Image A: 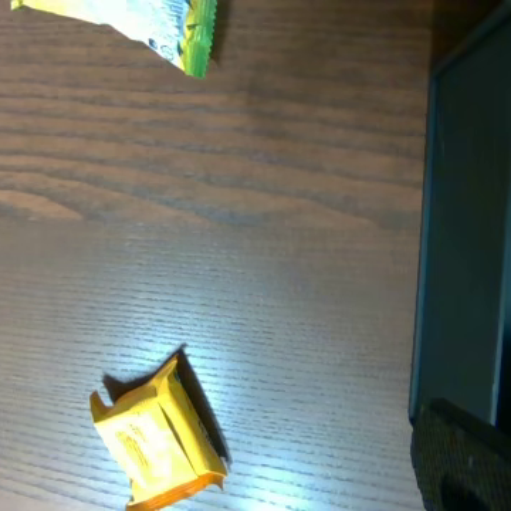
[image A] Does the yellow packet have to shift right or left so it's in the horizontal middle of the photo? right
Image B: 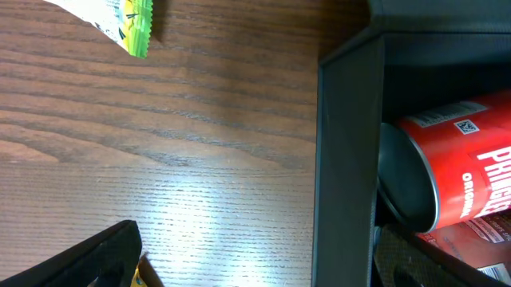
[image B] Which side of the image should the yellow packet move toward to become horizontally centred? right
